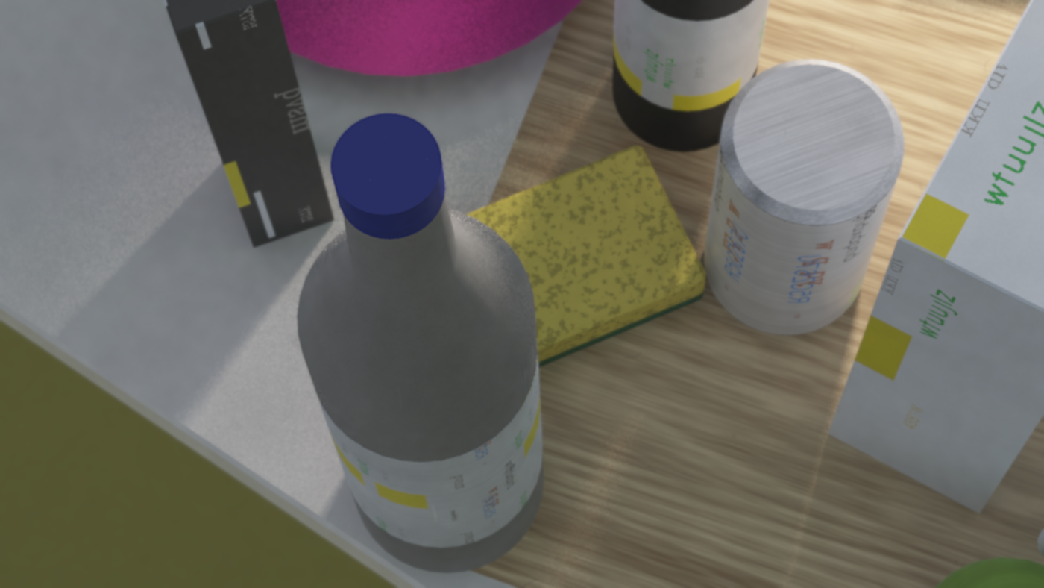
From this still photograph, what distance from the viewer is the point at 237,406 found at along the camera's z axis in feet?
2.861

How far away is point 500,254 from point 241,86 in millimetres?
147

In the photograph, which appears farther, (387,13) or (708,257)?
(387,13)

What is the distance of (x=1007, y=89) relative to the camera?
69.0cm

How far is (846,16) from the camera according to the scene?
3.049 feet

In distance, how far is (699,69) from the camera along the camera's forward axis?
32.94 inches

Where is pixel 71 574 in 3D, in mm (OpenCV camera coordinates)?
(-373, 232, 1782)

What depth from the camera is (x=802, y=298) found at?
0.834m

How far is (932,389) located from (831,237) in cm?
6.6

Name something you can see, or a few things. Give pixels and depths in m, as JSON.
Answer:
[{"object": "can", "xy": [800, 195], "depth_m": 0.767}, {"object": "bottle", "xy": [423, 357], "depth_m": 0.648}]

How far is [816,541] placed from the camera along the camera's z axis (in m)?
0.846

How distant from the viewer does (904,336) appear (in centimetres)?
73.6

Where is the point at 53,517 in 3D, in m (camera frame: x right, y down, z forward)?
(-0.392, 0.187, 1.800)

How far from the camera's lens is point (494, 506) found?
2.551 ft

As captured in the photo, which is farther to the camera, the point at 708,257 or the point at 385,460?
the point at 708,257

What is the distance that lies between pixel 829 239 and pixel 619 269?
110 mm

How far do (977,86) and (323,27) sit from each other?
279 millimetres

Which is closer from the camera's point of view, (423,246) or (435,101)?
(423,246)
